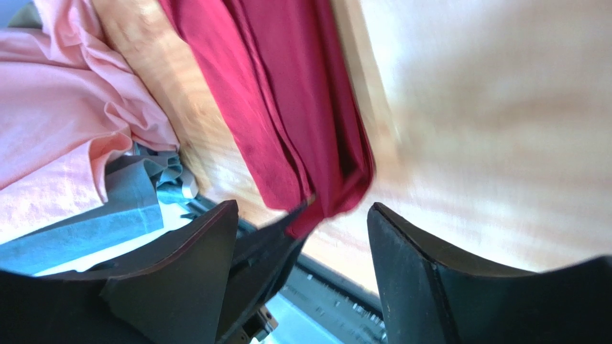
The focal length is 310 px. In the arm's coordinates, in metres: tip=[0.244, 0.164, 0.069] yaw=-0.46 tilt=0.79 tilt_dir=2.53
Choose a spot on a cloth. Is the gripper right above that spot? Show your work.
Cloth: pixel (264, 43)
Spot straight below the gripper: (375, 147)
Error right in the image ~ -0.086 m
Error up in the image ~ 0.040 m
Image right, in the arm's axes = (cos(yaw), sin(yaw)) = (cos(-0.46), sin(-0.46)) = (0.896, -0.444)
Image up, in the arm's axes = (-sin(yaw), cos(yaw)) = (0.444, 0.896)
Move = error right * image right + error up * image up = -0.086 * (0.896, -0.444) + 0.040 * (0.444, 0.896) = (-0.059, 0.074) m
New position = tip + move = (0.244, 0.164) + (-0.059, 0.074) = (0.185, 0.238) m
Distance to move = sqrt((-0.059)**2 + 0.074**2) = 0.095 m
Lined up (within 0.02 m)? 0.095 >= 0.02, so no
